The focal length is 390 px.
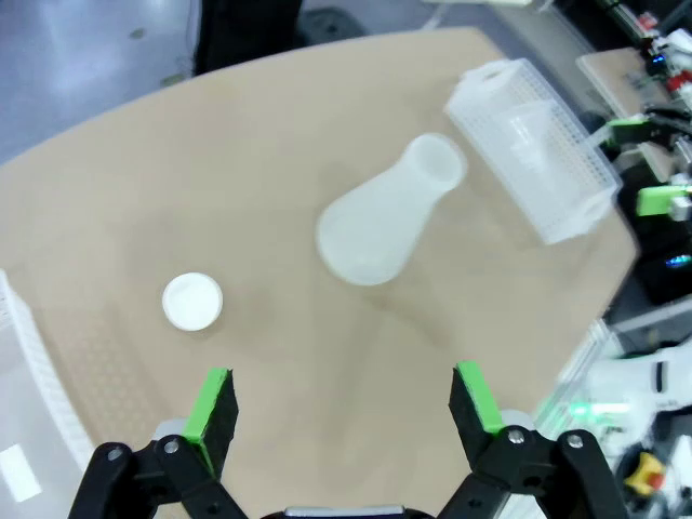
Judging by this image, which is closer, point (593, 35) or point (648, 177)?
point (648, 177)

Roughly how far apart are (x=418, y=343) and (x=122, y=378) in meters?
0.304

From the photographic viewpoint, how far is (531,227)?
0.545m

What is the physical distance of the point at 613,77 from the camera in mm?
1265

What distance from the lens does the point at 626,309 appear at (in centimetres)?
206.8

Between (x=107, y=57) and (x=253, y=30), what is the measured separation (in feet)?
3.785

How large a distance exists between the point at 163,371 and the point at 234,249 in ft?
0.456

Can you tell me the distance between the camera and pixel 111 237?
1.123ft

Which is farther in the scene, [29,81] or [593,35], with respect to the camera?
[593,35]

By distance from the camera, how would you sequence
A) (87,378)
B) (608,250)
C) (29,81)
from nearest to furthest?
(87,378), (608,250), (29,81)

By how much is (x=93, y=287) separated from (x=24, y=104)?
1675 millimetres

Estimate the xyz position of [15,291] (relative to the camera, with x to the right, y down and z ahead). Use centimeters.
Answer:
(-32.3, 2.4, 28.7)

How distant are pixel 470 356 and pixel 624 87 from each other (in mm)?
1649

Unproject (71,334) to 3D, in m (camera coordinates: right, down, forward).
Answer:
(-0.253, 0.063, 0.299)

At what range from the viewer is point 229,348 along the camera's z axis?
1.148 feet

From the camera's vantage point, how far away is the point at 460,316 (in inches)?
17.62

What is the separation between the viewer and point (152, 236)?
0.358m

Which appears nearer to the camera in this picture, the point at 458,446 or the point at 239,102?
the point at 458,446

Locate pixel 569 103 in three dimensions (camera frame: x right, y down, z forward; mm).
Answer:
(1816, -1317, 2596)

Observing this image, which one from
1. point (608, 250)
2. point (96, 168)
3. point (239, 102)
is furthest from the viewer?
point (608, 250)

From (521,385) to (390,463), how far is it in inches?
7.97

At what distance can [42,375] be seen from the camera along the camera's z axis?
9.55 inches

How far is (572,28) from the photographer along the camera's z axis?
11.127ft
